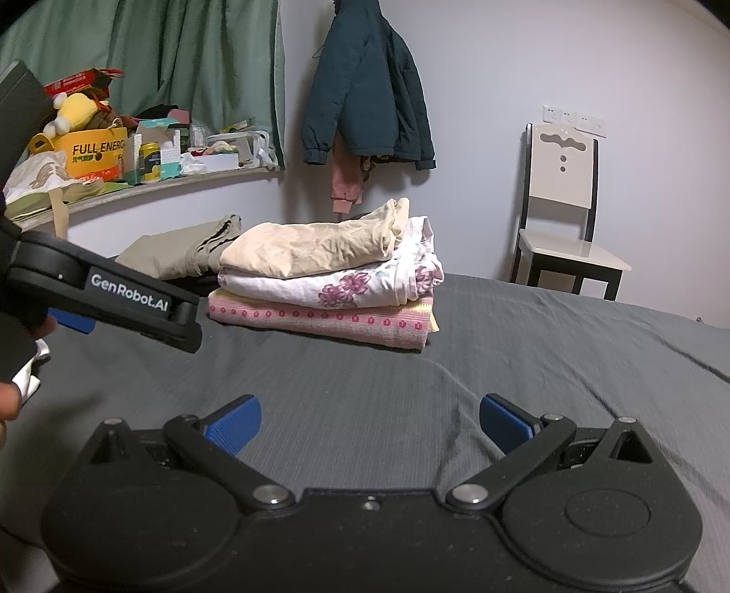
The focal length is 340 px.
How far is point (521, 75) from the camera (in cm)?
114.8
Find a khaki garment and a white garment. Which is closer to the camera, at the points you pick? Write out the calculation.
Khaki garment: at (269, 250), depth ≈ 35.5 cm
White garment: at (391, 283), depth ≈ 29.8 cm
Depths: 29.8 < 35.5
Closer to the camera: white garment
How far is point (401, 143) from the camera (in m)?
1.281
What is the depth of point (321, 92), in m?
0.985
